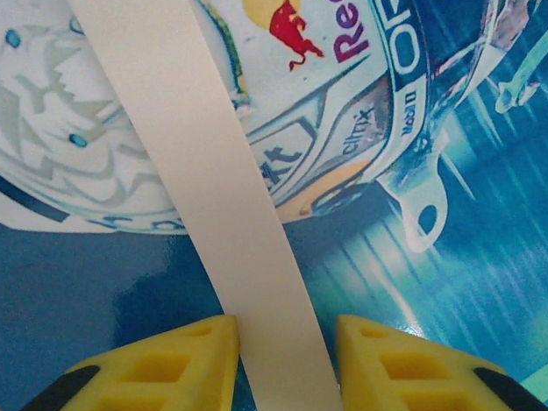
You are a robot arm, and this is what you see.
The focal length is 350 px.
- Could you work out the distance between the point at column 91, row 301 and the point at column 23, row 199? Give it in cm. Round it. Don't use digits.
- Three centimetres.
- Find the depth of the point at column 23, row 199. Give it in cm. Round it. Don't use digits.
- Nine centimetres.
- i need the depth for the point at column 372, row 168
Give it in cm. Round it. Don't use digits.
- Ten centimetres.
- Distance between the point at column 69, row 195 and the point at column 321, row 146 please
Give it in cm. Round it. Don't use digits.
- Seven centimetres.
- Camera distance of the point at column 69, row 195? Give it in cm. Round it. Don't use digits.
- Nine centimetres.
